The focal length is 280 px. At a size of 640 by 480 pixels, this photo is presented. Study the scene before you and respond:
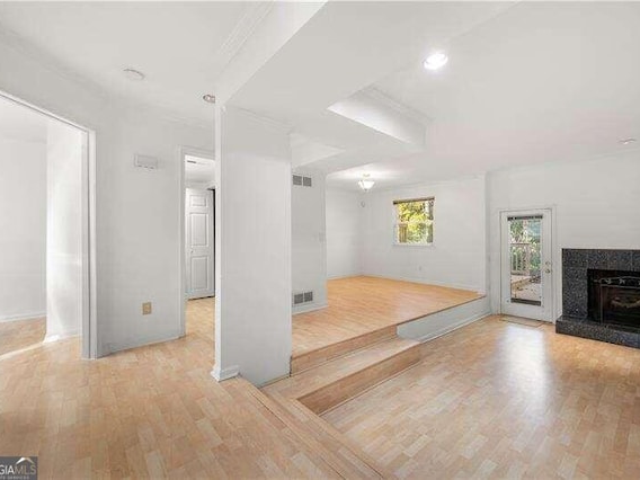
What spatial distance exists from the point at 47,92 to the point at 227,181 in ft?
5.11

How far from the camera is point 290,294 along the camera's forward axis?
9.15 ft

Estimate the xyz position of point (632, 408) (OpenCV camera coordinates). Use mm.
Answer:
(2755, 1481, 2425)

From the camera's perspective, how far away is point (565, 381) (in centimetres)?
293

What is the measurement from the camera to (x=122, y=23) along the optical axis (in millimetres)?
1811

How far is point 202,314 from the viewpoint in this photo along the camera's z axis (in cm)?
442

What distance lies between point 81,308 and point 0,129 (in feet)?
9.64

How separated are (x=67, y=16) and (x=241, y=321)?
2.35 m

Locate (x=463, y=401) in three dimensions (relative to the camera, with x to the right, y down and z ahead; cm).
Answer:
(135, 151, 262)

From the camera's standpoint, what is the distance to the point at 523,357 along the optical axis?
11.6ft

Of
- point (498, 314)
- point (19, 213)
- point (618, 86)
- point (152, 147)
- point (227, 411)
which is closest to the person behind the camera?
point (227, 411)

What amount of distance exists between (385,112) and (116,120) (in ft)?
9.02

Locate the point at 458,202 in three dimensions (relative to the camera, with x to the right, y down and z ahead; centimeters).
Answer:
(309, -85, 627)

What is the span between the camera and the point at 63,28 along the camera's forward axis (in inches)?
74.3

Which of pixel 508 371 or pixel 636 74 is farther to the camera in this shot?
pixel 508 371

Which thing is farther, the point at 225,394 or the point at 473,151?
the point at 473,151

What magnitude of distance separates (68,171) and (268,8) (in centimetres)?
308

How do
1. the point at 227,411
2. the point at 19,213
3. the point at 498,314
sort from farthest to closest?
the point at 498,314
the point at 19,213
the point at 227,411

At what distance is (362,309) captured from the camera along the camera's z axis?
462 centimetres

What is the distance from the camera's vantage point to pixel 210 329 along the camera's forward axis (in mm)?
3698

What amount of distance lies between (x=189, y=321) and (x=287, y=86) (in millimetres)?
3407

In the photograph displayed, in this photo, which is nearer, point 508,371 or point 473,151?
point 508,371

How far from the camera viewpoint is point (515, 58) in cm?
203
